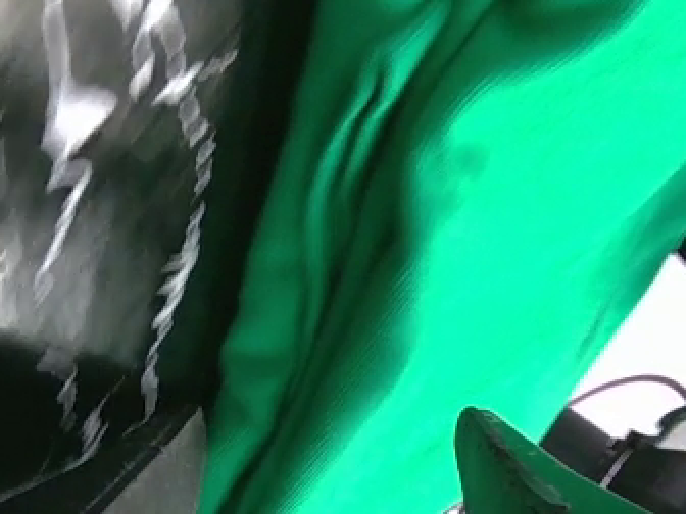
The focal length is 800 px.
Q: Fingertips: closer than 16 cm to the green cloth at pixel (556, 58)?
A: yes
